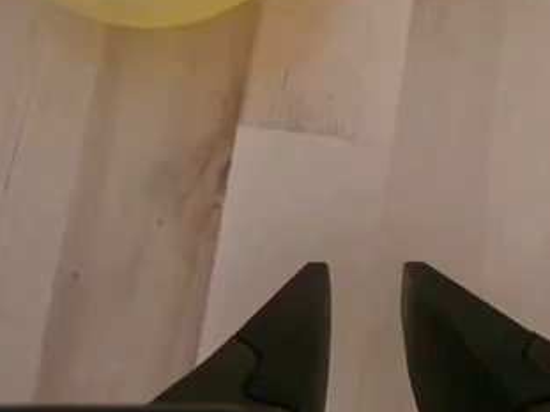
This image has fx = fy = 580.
Where along the depth axis is point column 275, row 322, counting from the camera in mm?
Answer:
79 mm
How far off is point column 236, row 287 from whoever took this picture in mm?
Answer:
161 mm
Estimate the camera's range to point column 115, row 398. Measure in mm.
Answer:
161 mm
